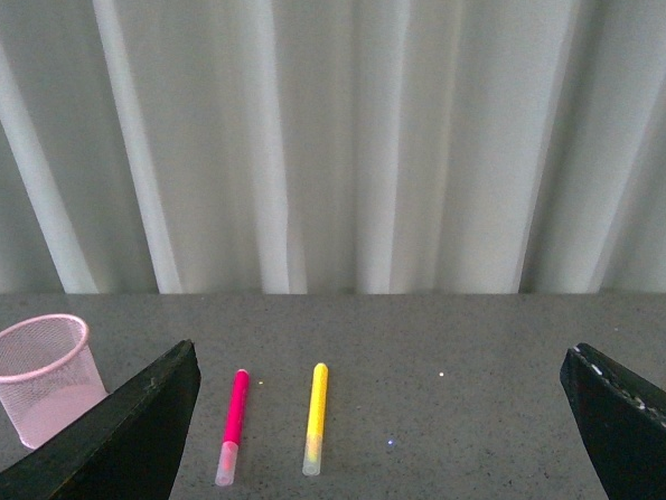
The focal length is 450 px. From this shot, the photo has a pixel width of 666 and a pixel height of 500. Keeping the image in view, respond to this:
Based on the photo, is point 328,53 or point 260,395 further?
point 328,53

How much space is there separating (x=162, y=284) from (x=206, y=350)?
0.168m

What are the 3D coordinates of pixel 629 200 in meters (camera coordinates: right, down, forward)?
(0.397, -0.066, 0.589)

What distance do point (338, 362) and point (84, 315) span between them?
365mm

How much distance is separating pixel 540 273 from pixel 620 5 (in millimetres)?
356

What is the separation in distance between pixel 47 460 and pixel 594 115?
2.088ft

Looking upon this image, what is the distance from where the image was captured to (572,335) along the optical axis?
0.566 metres

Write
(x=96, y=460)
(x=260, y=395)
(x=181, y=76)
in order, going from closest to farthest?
(x=96, y=460), (x=260, y=395), (x=181, y=76)

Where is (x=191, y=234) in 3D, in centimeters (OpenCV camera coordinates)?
(-20.0, -2.2, 63.4)

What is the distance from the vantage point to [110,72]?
0.499 metres

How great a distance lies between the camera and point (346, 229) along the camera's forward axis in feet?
2.142

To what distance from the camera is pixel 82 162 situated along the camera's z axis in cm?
58.8

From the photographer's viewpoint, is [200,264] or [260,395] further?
[200,264]

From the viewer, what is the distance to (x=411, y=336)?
0.565m

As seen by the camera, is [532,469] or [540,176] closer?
[532,469]

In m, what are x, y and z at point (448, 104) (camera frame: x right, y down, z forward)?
(0.146, -0.184, 0.563)

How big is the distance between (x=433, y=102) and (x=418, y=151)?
0.206 feet

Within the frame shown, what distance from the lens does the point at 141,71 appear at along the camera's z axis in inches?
19.79

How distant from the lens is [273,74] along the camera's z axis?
1.668 ft

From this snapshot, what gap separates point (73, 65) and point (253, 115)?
0.734 feet

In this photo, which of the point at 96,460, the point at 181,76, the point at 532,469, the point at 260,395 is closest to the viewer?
the point at 96,460

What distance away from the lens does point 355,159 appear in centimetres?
59.8

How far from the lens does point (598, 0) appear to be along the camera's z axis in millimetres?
496
